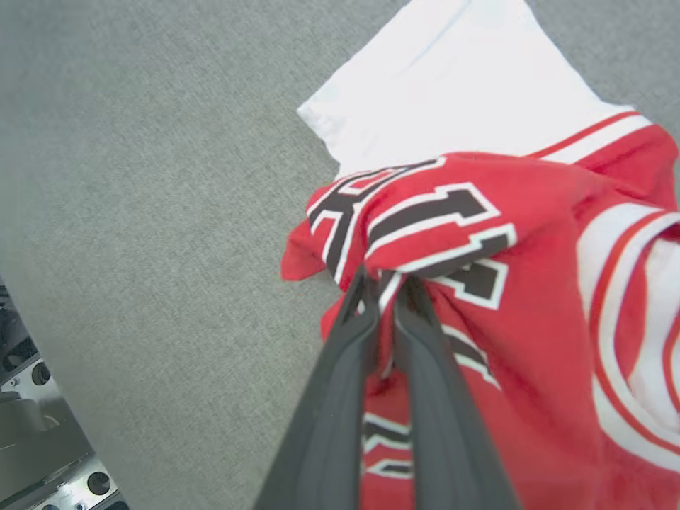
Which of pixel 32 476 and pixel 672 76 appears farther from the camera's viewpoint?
pixel 32 476

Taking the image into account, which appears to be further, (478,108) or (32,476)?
(32,476)

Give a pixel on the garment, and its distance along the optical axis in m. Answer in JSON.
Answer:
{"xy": [531, 283], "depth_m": 0.097}

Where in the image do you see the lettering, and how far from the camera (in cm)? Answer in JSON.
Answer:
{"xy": [426, 219], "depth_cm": 9.9}

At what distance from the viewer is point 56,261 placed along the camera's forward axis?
0.210 m

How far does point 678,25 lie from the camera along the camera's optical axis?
17.1 cm

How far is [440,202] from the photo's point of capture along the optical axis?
0.101 m

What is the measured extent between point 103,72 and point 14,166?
0.262 feet

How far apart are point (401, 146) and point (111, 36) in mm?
186

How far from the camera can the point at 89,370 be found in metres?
0.202

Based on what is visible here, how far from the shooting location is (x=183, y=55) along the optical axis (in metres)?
0.200

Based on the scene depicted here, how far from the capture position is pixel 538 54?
0.170m

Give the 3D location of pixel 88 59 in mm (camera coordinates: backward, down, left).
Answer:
(-213, -116, 149)

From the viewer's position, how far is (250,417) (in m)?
0.177

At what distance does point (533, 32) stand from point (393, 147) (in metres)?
0.104

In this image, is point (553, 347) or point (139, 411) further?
point (139, 411)

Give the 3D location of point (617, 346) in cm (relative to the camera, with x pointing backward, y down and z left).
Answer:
(-12.1, 3.6, -10.8)

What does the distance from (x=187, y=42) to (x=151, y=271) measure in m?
0.130

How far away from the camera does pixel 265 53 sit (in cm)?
19.1
